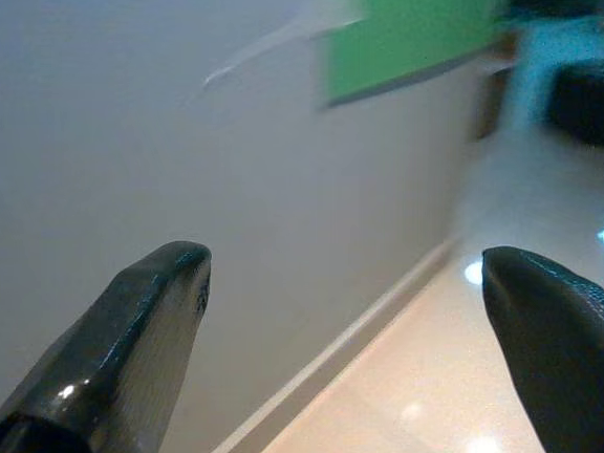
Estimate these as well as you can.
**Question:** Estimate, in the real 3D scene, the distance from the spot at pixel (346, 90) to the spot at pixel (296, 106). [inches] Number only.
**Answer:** 4.3

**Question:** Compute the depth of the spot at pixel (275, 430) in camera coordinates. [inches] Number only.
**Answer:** 33.3

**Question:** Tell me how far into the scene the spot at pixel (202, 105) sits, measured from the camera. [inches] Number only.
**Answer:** 19.3

